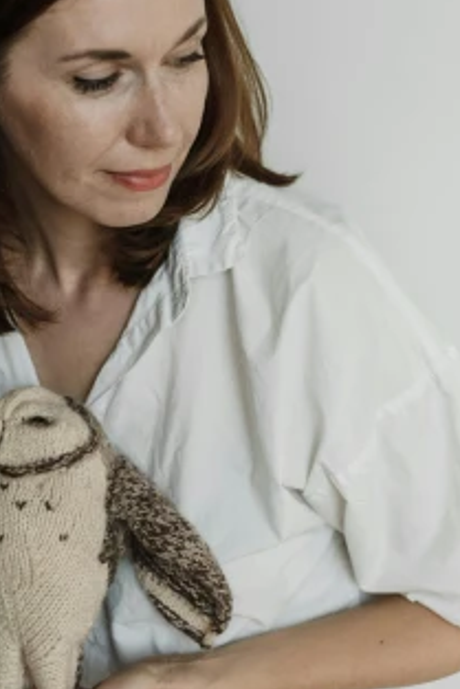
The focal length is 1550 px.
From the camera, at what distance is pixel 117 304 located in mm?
1166

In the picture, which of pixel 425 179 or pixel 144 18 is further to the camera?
pixel 425 179

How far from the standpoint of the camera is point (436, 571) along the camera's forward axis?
107cm

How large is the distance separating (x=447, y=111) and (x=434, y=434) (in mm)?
268

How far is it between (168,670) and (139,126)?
14.8 inches

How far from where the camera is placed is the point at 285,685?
108 cm

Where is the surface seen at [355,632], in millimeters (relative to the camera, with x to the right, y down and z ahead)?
(89, 205, 1096)

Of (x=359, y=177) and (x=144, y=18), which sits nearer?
(x=144, y=18)

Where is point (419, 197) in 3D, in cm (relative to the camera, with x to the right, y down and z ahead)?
(15, -11, 121)

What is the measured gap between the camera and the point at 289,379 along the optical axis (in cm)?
107

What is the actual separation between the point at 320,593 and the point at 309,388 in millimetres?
171

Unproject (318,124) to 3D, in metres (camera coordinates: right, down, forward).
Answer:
(0.07, -0.18, 1.24)

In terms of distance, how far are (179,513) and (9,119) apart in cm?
30

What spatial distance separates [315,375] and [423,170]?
0.74 ft

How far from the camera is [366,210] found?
48.6 inches

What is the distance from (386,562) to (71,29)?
428 mm

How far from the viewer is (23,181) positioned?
118 centimetres

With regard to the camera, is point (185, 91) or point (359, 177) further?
point (359, 177)

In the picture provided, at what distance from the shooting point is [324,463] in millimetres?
1067

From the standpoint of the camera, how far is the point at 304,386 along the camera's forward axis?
1.07 m

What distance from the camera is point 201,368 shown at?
1.11 metres
